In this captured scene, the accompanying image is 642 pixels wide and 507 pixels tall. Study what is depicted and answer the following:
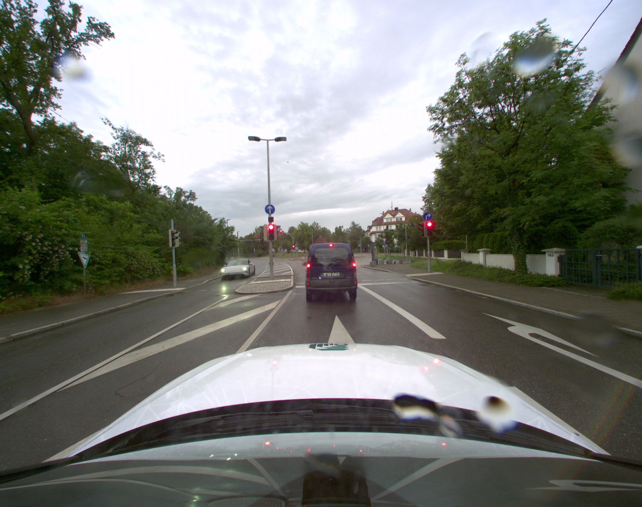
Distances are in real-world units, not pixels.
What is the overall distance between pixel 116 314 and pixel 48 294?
14.5 feet

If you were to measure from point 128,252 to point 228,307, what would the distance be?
10697 mm

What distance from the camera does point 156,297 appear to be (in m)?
10.3

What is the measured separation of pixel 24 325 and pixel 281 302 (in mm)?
6484

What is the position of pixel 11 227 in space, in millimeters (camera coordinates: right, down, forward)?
(-10962, -846, 8376)

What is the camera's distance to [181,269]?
1896 cm

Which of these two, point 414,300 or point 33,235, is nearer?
point 414,300

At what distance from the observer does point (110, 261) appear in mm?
12598

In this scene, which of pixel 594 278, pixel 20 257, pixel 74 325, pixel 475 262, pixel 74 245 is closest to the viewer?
pixel 74 325

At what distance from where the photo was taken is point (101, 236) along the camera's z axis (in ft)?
43.4

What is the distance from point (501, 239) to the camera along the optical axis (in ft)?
38.6

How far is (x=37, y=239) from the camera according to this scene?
28.1ft

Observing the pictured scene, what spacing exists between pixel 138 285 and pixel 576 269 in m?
21.0

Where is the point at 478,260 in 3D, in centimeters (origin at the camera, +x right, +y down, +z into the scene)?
(847, 46, 1330)

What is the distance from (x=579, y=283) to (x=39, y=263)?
62.5 feet

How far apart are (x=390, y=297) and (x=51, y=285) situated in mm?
13602

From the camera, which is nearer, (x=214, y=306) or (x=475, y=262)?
(x=214, y=306)

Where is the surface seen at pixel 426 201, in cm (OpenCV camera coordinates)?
(1833, -912, 4367)

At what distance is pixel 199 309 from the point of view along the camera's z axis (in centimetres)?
722

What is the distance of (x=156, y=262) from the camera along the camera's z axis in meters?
16.3

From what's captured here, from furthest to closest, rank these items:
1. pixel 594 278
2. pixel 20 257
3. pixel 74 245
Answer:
1. pixel 74 245
2. pixel 20 257
3. pixel 594 278

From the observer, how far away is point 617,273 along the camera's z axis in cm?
681
